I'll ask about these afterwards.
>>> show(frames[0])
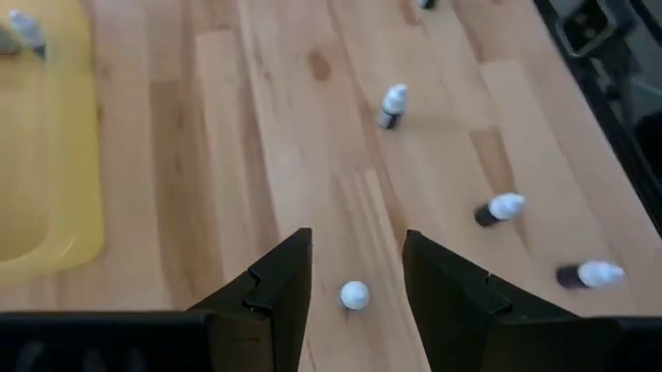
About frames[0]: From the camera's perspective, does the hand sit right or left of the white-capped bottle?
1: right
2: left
2
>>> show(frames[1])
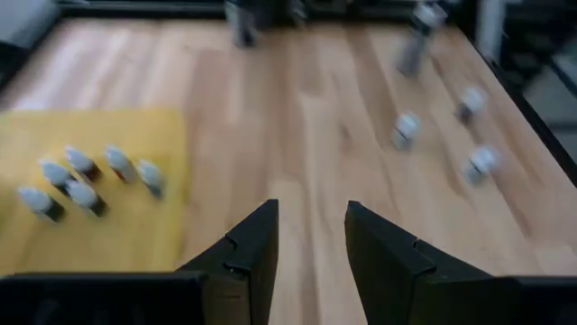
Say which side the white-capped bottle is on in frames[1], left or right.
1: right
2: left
2
